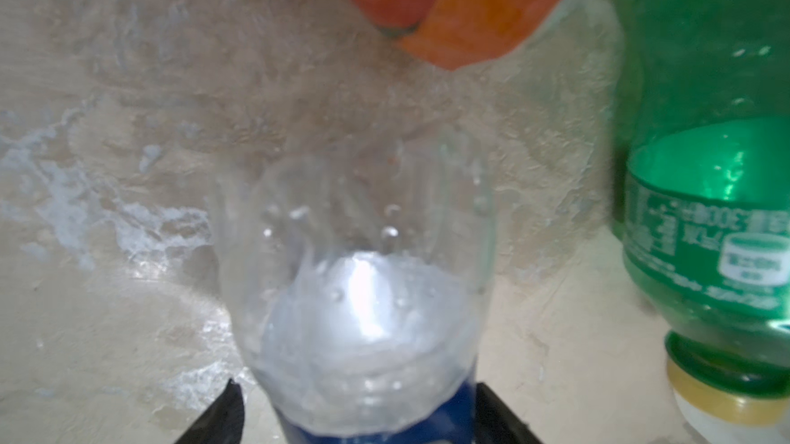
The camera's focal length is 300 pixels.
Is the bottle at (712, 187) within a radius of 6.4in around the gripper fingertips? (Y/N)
Y
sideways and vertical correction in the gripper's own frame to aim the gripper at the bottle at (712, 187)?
right by 4.0in, up by 2.3in
